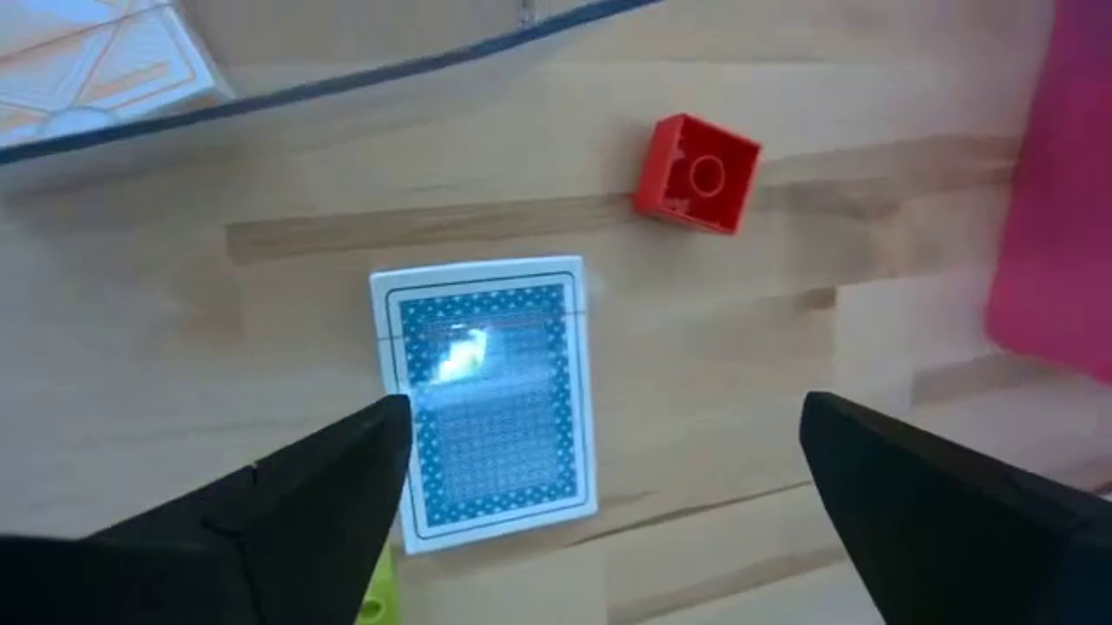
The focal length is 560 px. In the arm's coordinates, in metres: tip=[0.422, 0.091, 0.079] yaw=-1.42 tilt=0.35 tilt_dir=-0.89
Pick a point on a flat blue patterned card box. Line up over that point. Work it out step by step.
Flat blue patterned card box: pixel (489, 400)
Spot straight below the gripper: (523, 340)
Gap right in the picture ≈ -0.011 m
Gap up in the picture ≈ -0.019 m
Picture right, in the arm's axes = (cos(yaw), sin(yaw)) = (cos(-1.42), sin(-1.42)) = (0.150, -0.989)
Picture up, in the arm's axes = (-sin(yaw), cos(yaw)) = (0.989, 0.150)
Move = gap right × picture right + gap up × picture up = -0.011 × (0.150, -0.989) + (-0.019) × (0.989, 0.150) = (-0.020, 0.008) m
New position = tip + move = (0.422, 0.091) + (-0.020, 0.008) = (0.402, 0.099) m
Distance to move = √((-0.020)² + 0.008²) = 0.022 m
Lined up to begin with (within 0.02 m)? 0.022 ≥ 0.02, so no
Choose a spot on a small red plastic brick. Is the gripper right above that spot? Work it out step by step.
Small red plastic brick: pixel (695, 172)
Spot straight below the gripper: (523, 340)
Gap right in the picture ≈ 0.062 m
Gap up in the picture ≈ 0.053 m
Picture right, in the arm's axes = (cos(yaw), sin(yaw)) = (cos(-1.42), sin(-1.42)) = (0.150, -0.989)
Picture up, in the arm's axes = (-sin(yaw), cos(yaw)) = (0.989, 0.150)
Move = gap right × picture right + gap up × picture up = 0.062 × (0.150, -0.989) + 0.053 × (0.989, 0.150) = (0.062, -0.053) m
New position = tip + move = (0.422, 0.091) + (0.062, -0.053) = (0.484, 0.038) m
Distance to move = √(0.062² + (-0.053)²) = 0.082 m
Lined up (within 0.02 m)? 0.082 ≥ 0.02, so no
